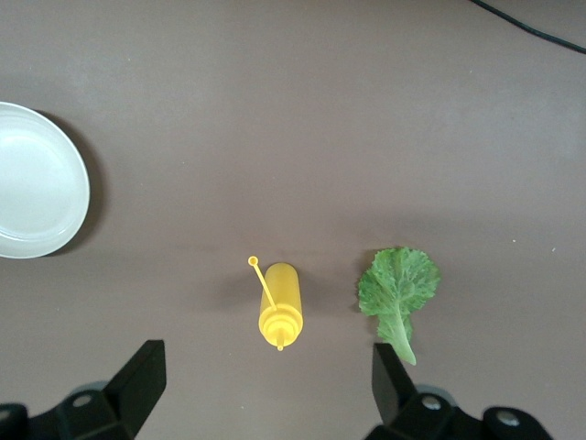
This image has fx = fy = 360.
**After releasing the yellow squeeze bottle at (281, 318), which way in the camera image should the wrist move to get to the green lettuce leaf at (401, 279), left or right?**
Right.

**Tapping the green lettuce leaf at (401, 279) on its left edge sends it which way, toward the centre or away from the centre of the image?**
Away from the centre.

